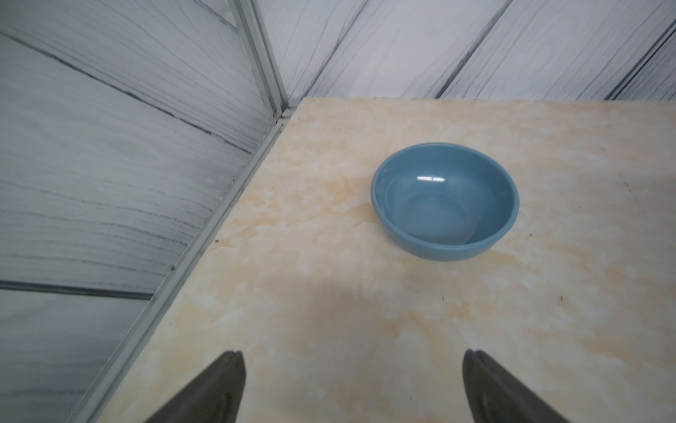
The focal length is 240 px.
How far must I push the gripper forward so the fingertips line up with the plain blue bowl seen at column 443, row 201?
155 millimetres ahead.
The plain blue bowl seen at column 443, row 201 sits on which side of the fingers, left or right?
Going by the photo, right.
